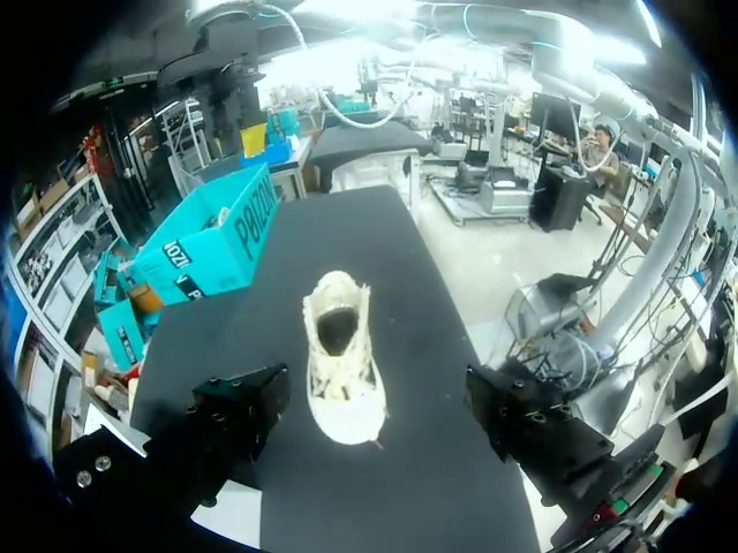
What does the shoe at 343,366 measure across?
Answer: 7.7 cm
